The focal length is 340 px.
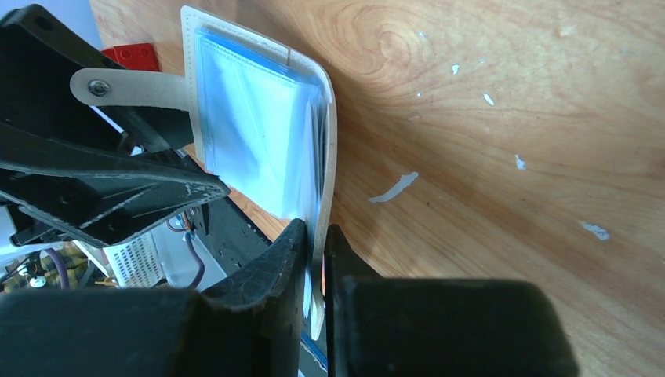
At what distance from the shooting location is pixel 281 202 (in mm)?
191

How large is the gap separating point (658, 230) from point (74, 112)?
25.6 cm

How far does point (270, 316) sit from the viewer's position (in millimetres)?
53

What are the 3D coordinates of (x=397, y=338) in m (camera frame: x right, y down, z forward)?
(0.006, 0.014, 0.031)

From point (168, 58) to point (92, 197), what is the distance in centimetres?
17.0

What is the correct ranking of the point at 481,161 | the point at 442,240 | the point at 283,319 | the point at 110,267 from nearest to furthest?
the point at 283,319, the point at 481,161, the point at 442,240, the point at 110,267

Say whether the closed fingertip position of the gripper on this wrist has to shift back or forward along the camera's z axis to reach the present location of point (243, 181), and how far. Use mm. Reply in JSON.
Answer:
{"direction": "forward", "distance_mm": 52}

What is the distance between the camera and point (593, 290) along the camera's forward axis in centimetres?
9.7

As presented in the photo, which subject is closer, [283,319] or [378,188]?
[283,319]

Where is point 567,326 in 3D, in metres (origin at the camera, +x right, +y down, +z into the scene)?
(0.076, 0.044, 0.106)

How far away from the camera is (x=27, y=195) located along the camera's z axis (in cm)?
16.1

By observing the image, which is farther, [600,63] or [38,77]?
[38,77]

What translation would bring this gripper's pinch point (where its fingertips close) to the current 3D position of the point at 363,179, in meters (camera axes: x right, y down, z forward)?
(0.022, -0.021, 0.007)

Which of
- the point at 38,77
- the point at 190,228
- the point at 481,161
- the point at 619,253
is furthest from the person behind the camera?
the point at 190,228

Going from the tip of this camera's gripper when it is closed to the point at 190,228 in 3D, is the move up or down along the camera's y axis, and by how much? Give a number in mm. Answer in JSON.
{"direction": "down", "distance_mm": 34}

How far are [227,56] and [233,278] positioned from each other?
0.109m

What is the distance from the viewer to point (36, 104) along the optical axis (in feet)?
0.571

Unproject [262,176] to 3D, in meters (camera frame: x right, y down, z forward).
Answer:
(-0.037, -0.006, 0.189)

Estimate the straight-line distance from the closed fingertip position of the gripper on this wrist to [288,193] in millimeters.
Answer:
42

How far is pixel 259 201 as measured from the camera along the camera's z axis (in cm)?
20.3

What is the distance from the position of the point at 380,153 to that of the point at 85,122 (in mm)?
175

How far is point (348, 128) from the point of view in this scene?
15.2 centimetres

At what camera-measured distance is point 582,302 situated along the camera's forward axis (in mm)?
100

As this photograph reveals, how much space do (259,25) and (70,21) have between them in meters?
0.522

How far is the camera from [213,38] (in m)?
0.154

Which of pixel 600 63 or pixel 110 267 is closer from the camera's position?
pixel 600 63
